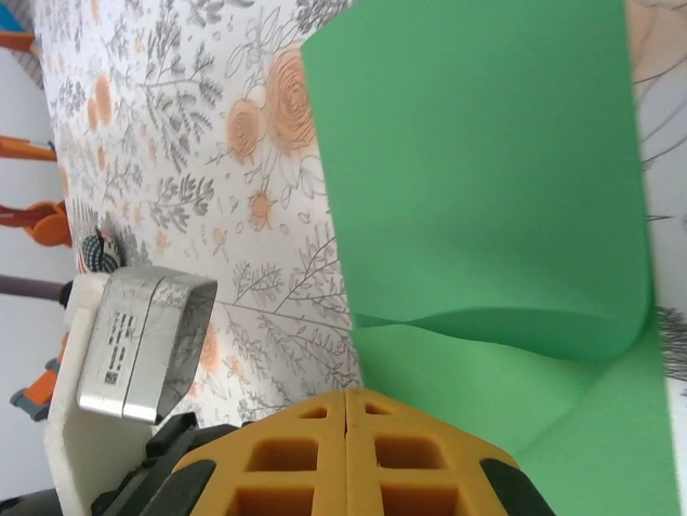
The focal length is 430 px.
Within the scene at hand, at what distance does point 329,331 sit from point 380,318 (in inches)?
1.23

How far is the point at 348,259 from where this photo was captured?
163 mm

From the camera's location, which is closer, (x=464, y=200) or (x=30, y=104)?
(x=464, y=200)

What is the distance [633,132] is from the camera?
90mm

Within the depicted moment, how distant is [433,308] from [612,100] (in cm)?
7.4

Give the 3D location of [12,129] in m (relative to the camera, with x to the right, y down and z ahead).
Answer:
(-0.432, -0.168, 0.551)

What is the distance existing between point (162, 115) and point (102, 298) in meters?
0.183

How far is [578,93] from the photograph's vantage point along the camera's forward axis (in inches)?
3.81

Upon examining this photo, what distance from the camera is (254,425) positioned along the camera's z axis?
75 mm

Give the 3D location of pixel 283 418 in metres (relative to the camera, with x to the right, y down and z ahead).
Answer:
(-0.011, 0.029, 0.078)

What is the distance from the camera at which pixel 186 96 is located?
24.0 cm

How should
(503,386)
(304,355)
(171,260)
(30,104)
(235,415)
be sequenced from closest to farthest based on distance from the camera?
1. (503,386)
2. (304,355)
3. (235,415)
4. (171,260)
5. (30,104)

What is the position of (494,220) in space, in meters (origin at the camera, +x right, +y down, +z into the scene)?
(0.042, -0.010, 0.117)

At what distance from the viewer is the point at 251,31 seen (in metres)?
0.185

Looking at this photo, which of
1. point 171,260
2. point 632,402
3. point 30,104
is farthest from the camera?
point 30,104

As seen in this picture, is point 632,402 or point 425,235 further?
point 425,235

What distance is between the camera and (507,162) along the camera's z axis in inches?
4.39

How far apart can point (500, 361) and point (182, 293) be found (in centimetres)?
9.3

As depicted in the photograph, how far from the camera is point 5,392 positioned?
56.6cm

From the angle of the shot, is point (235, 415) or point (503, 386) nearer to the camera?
point (503, 386)

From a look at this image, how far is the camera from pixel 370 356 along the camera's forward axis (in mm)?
160

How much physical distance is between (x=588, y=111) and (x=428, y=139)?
4.4 cm

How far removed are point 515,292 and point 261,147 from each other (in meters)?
0.129
